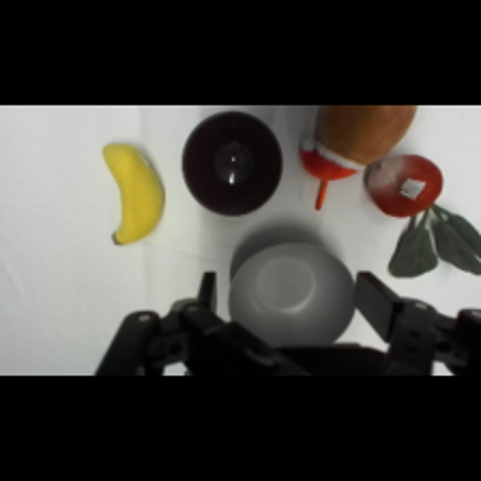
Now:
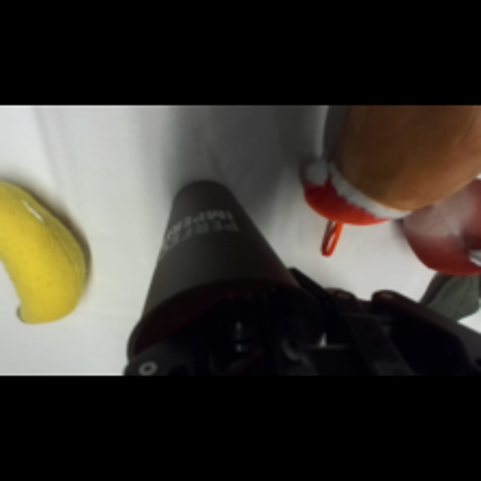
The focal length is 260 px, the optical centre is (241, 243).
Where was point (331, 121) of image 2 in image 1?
[318, 120]
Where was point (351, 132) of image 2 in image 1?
[324, 117]
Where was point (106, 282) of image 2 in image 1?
[170, 221]
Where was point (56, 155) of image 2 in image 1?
[159, 134]
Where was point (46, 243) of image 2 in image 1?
[148, 179]
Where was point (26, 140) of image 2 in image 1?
[145, 125]
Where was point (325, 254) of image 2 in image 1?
[317, 208]
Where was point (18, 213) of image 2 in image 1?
[137, 160]
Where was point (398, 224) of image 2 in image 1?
[367, 190]
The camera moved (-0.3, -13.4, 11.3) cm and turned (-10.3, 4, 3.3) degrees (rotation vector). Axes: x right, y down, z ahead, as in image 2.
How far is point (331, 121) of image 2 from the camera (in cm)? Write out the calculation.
In image 1: (318, 120)
Lens distortion: small
With the camera's turn undone = (318, 120) rotated by (10.3, -4, -3.3) degrees = (297, 55)
Parallax in y = 55 − 121 = -66 px
Pixels from centre = 55 − 243 = -188 px
Depth = (focal length × move down − pixels from centre × move ahead) ÷ parallax = (260 × (-13.4) − (-188) × 11.3) ÷ (-66) = (-3484 − (-2124.4)) ÷ (-66) = -1359.6 ÷ (-66) = 20.6 cm
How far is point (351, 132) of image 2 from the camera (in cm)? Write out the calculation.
In image 1: (324, 117)
Lens distortion: small
With the camera's turn undone = (324, 117) rotated by (10.3, -4, -3.3) degrees = (303, 52)
Parallax in y = 52 − 132 = -80 px
Pixels from centre = 52 − 243 = -191 px
Depth = (focal length × move down − pixels from centre × move ahead) ÷ parallax = (260 × (-13.4) − (-191) × 11.3) ÷ (-80) = (-3484 − (-2158.3)) ÷ (-80) = -1325.7 ÷ (-80) = 16.6 cm
